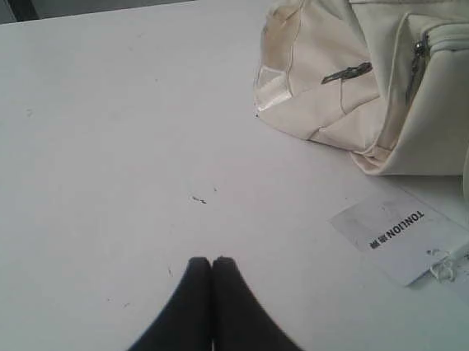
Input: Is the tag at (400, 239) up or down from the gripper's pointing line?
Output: It's down in the gripper's frame.
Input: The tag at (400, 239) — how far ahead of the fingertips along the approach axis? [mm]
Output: Approx. 141 millimetres.
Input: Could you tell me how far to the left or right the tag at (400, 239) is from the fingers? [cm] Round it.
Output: Just about 13 centimetres to the right.
